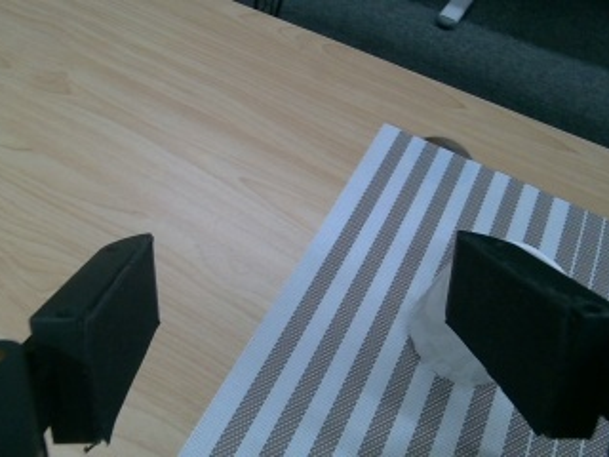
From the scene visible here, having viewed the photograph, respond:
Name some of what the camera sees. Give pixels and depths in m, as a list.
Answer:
- grey-and-white striped placemat [360,315]: 0.265 m

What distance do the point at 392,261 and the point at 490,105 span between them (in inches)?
7.29

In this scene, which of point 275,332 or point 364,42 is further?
point 364,42

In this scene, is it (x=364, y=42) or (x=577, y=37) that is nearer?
(x=364, y=42)

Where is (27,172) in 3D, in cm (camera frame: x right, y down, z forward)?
(-20.7, -4.2, 29.0)

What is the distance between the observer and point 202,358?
0.240 m

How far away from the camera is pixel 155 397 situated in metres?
0.227

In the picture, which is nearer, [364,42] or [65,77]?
[65,77]

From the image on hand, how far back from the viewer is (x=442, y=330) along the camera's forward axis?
22.1cm

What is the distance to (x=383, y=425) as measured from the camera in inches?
9.24

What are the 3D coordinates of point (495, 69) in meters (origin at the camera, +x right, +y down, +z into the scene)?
(0.647, -0.542, 1.466)

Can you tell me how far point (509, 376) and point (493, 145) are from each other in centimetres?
30.7

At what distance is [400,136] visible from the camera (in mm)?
343

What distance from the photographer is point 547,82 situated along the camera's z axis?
145.6cm

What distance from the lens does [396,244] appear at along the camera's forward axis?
0.293 metres

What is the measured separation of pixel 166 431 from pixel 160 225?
0.430ft

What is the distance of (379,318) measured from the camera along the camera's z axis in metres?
0.265

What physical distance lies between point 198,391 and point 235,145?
0.182 metres
